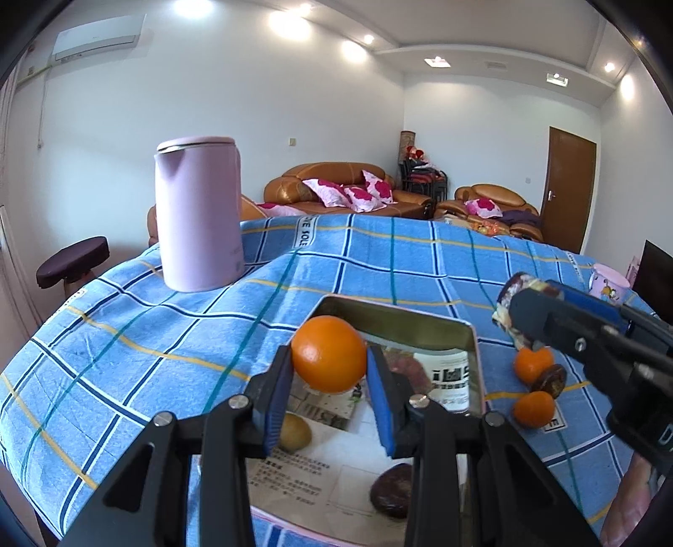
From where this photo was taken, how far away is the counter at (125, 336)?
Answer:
roughly 22.5 cm
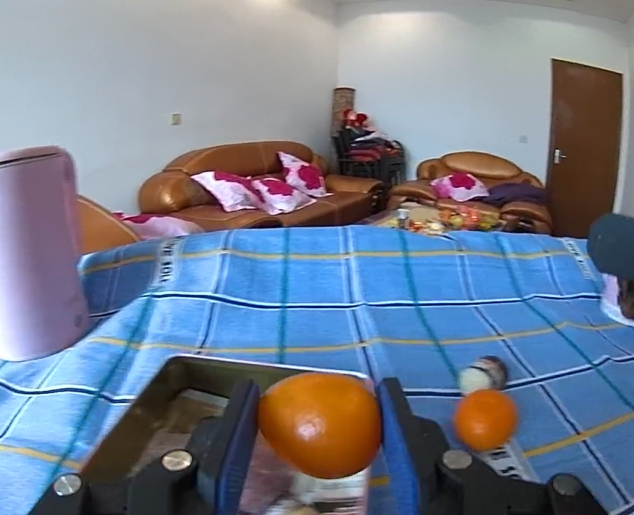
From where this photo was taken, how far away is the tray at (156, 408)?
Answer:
roughly 23.7 cm
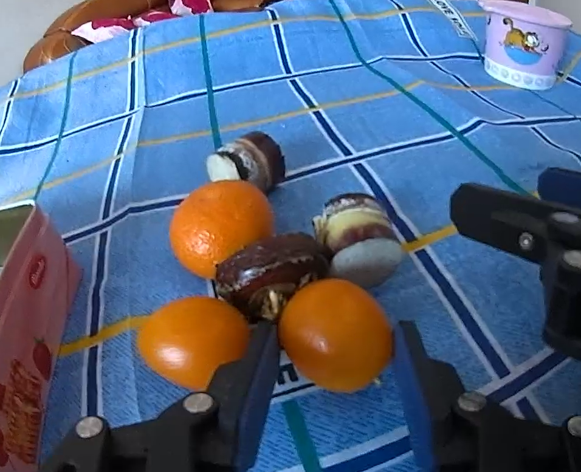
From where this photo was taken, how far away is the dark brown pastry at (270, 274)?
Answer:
roughly 12.7 cm
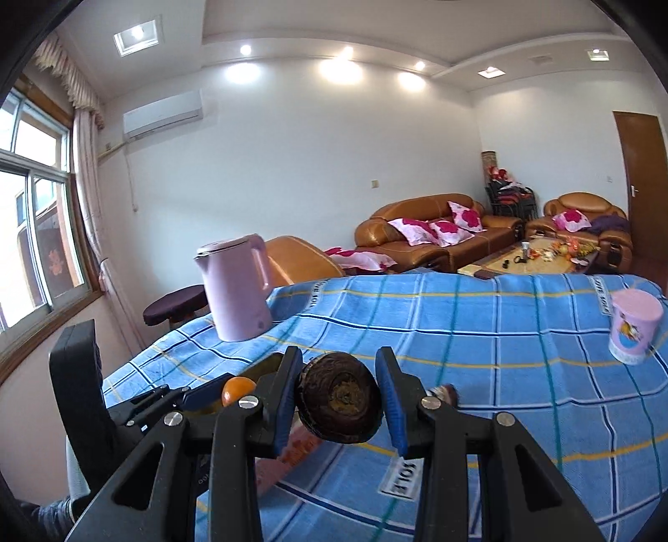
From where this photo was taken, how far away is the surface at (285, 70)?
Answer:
roughly 202.1 cm
